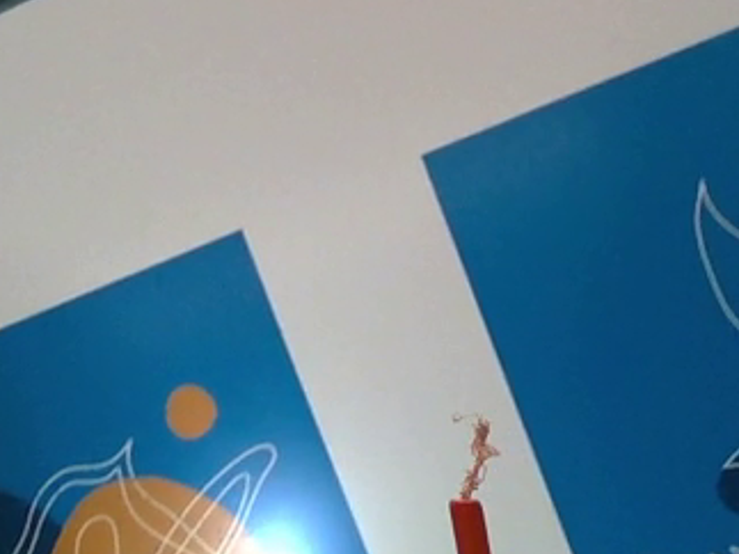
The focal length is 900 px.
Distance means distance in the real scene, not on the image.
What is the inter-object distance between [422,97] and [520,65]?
0.063 meters

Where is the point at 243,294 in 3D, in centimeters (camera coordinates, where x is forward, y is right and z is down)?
(58.8, -7.9, 1.2)

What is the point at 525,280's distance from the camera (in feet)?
1.801

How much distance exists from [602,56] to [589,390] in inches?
7.94

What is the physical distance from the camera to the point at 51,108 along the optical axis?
61.4cm

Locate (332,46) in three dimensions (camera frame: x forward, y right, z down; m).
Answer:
(0.574, -0.021, -0.141)

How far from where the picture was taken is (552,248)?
1.789ft

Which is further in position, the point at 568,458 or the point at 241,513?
the point at 241,513

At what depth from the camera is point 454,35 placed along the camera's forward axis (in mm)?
558

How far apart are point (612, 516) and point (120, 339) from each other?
33.6 cm

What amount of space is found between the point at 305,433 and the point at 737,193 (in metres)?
0.307

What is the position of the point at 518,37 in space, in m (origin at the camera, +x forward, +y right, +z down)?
(0.549, 0.091, -0.144)

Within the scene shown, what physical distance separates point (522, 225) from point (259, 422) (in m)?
0.210

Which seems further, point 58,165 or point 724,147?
point 58,165

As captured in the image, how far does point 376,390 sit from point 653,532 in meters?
0.195

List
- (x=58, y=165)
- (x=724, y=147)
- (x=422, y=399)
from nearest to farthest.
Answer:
(x=724, y=147), (x=422, y=399), (x=58, y=165)

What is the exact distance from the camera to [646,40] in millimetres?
532

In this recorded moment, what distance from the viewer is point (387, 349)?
1.864 ft

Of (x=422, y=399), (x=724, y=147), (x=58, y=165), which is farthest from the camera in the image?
(x=58, y=165)

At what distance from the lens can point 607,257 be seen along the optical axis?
538mm

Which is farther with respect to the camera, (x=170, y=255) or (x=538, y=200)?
(x=170, y=255)

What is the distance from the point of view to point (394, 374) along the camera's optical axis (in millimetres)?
567

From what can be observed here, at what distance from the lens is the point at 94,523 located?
612mm
